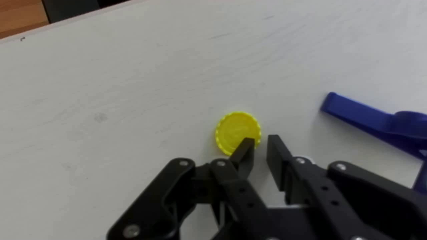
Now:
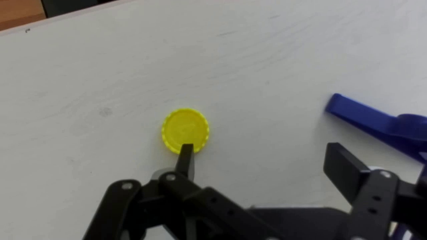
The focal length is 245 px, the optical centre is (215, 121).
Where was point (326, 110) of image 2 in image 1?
[321, 110]
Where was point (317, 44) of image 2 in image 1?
[312, 43]
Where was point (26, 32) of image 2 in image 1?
[21, 40]
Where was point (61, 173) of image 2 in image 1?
[58, 179]
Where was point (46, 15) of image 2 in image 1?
[49, 22]
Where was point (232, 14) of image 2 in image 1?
[225, 16]
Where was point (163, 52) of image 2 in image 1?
[156, 56]
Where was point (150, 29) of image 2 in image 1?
[143, 33]
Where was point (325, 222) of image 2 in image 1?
on the gripper
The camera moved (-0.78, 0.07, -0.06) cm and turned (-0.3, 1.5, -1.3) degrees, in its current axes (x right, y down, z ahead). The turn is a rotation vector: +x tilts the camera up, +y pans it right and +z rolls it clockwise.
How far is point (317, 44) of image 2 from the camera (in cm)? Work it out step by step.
Match in image 1: (312, 43)
Lens distortion: small
With the camera's turn undone = (312, 43) rotated by (0.3, -1.5, 1.3) degrees = (307, 45)
Parallax in x = 307 - 317 = -10 px
Pixels from centre = 307 - 215 = 92 px
Depth = (focal length × move right - pixels from centre × move ahead) / parallax = (245 × (-0.78) - 92 × (-0.06)) / (-10) = (-191.1 - (-5.52)) / (-10) = -185.58 / (-10) = 18.6 cm
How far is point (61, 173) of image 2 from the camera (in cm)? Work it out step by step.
Match in image 1: (58, 179)
Lens distortion: small
With the camera's turn undone = (58, 179) rotated by (0.3, -1.5, 1.3) degrees = (48, 175)
Parallax in x = 48 - 61 = -13 px
Pixels from centre = 48 - 215 = -167 px
Depth = (focal length × move right - pixels from centre × move ahead) / parallax = (245 × (-0.78) - (-167) × (-0.06)) / (-13) = (-191.1 - 10.02) / (-13) = -201.12 / (-13) = 15.5 cm
